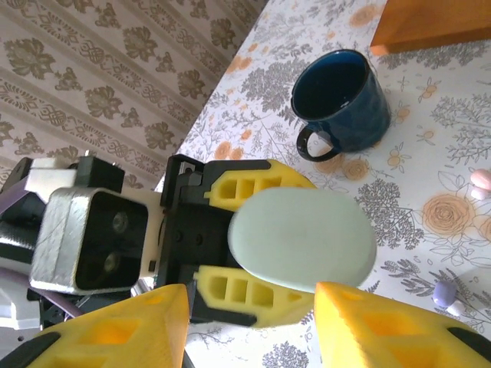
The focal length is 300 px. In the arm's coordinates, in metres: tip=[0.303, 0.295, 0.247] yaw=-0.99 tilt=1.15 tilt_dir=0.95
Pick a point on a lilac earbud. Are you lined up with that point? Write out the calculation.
Lilac earbud: pixel (446, 290)
Going straight down, the gripper lands at: (428, 344)
Gap right in the picture ≈ 0.028 m
Gap up in the picture ≈ 0.035 m
Picture right, in the arm's axes = (cos(yaw), sin(yaw)) = (cos(-0.99), sin(-0.99)) = (0.549, -0.836)
Picture up, in the arm's axes = (-sin(yaw), cos(yaw)) = (0.836, 0.549)
Move = gap right × picture right + gap up × picture up = 0.028 × (0.549, -0.836) + 0.035 × (0.836, 0.549) = (0.045, -0.004) m
New position = tip + move = (0.303, 0.295) + (0.045, -0.004) = (0.348, 0.291) m
Distance to move = √(0.045² + (-0.004)²) = 0.045 m
Lined up (within 0.02 m)? 0.045 ≥ 0.02, so no
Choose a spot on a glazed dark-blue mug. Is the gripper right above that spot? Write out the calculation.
Glazed dark-blue mug: pixel (338, 97)
Going straight down, the gripper lands at: (428, 344)
Gap right in the picture ≈ -0.008 m
Gap up in the picture ≈ 0.273 m
Picture right, in the arm's axes = (cos(yaw), sin(yaw)) = (cos(-0.99), sin(-0.99)) = (0.549, -0.836)
Picture up, in the arm's axes = (-sin(yaw), cos(yaw)) = (0.836, 0.549)
Move = gap right × picture right + gap up × picture up = -0.008 × (0.549, -0.836) + 0.273 × (0.836, 0.549) = (0.224, 0.157) m
New position = tip + move = (0.303, 0.295) + (0.224, 0.157) = (0.527, 0.452) m
Distance to move = √(0.224² + 0.157²) = 0.274 m
Lined up (within 0.02 m)? 0.274 ≥ 0.02, so no
